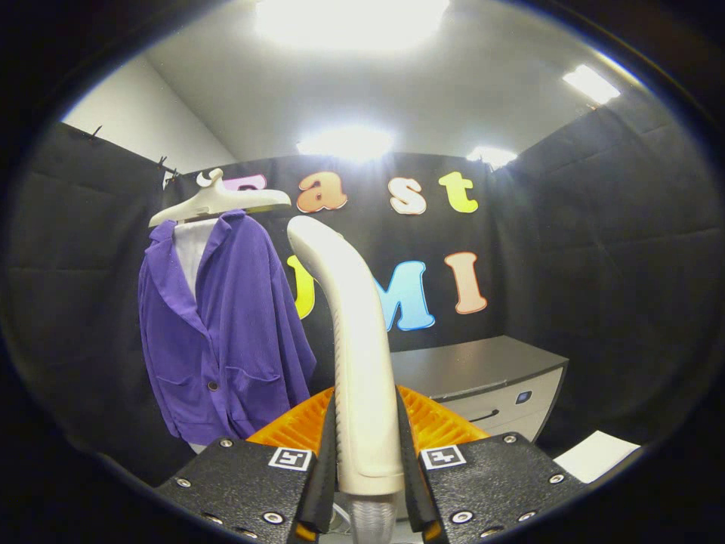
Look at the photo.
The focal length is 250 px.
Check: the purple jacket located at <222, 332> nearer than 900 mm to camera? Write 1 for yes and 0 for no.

1

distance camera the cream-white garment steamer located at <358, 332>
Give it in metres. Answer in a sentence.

The estimated depth of the cream-white garment steamer located at <358, 332> from the camera is 0.130 m.

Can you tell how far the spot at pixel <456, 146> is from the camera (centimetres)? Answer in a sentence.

The spot at pixel <456, 146> is at a depth of 311.3 cm.

